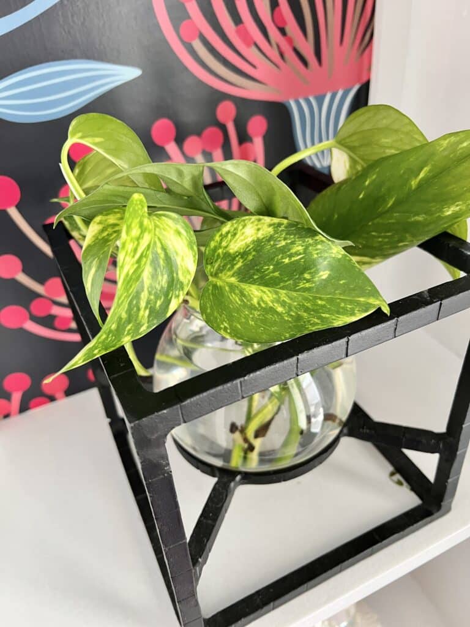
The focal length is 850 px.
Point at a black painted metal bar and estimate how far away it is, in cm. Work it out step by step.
Location: (211, 520)
Edge pixels: (196, 578), (230, 472)
Size in the image = √((230 − 196)² + (578 − 472)²) = 111 px
True size ≈ 5.9 cm
Distance from the camera = focal length × true size / size in the image = 850 × 5.9 / 111 = 45.2 cm
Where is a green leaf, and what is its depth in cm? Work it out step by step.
Location: (281, 282)
Edge pixels: (205, 270), (379, 293)
Size in the image = √((379 − 205)² + (293 − 270)²) = 176 px
True size ≈ 7.0 cm
Distance from the camera = focal length × true size / size in the image = 850 × 7.0 / 176 = 33.8 cm
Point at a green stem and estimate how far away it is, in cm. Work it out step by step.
Location: (313, 152)
Edge pixels: (270, 171), (348, 149)
Size in the image = √((348 − 270)² + (171 − 149)²) = 81 px
True size ≈ 4.0 cm
Distance from the camera = focal length × true size / size in the image = 850 × 4.0 / 81 = 42.0 cm
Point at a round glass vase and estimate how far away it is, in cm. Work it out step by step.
Location: (259, 414)
Edge pixels: (155, 362), (334, 437)
Size in the image = √((334 − 155)² + (437 − 362)²) = 194 px
True size ≈ 10.4 cm
Distance from the camera = focal length × true size / size in the image = 850 × 10.4 / 194 = 45.6 cm
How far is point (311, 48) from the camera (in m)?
0.525
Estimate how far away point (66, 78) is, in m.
0.473
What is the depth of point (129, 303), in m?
0.313
